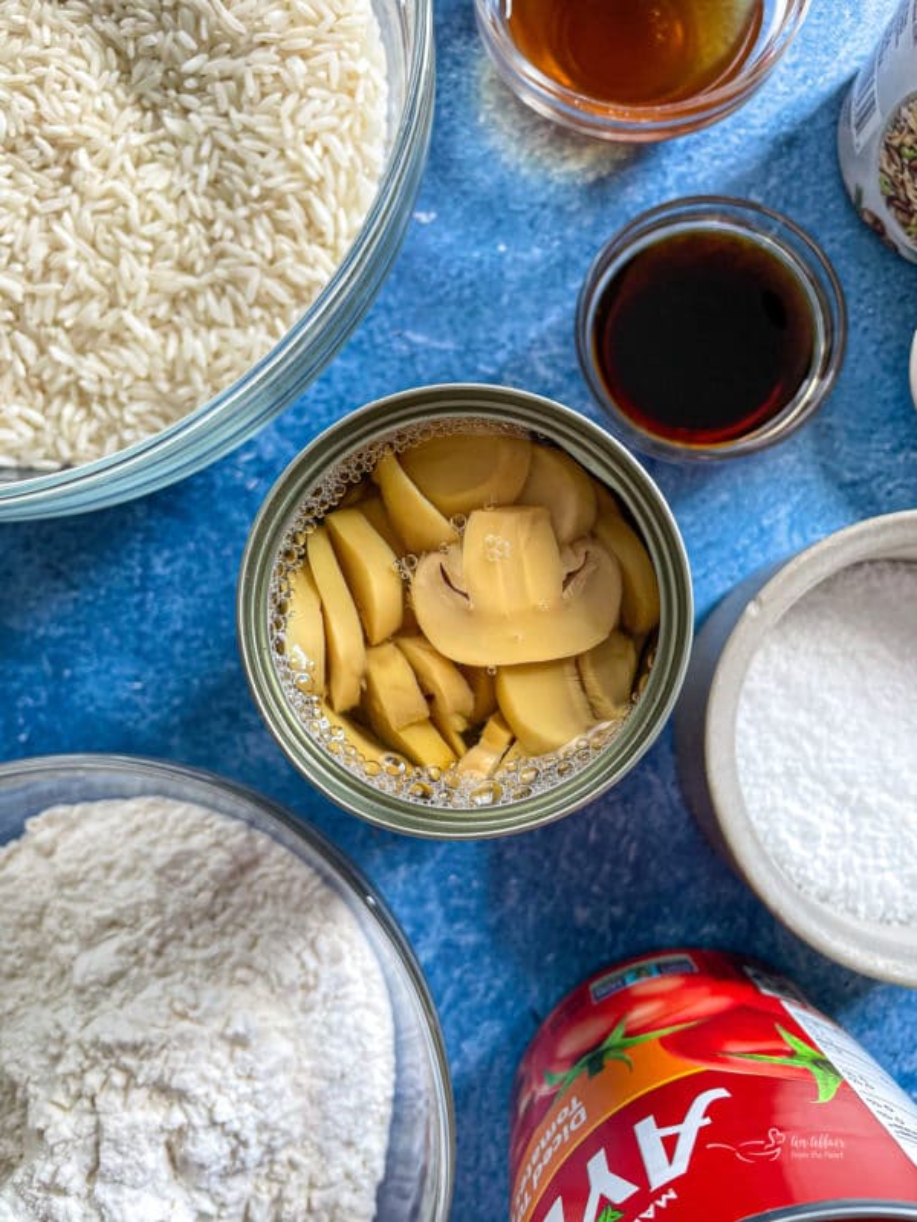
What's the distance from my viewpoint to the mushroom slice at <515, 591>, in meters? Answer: 0.296m
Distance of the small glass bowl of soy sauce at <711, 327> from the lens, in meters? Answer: 0.334m
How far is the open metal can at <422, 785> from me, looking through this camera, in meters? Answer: 0.296m
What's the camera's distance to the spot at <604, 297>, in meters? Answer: 0.334m
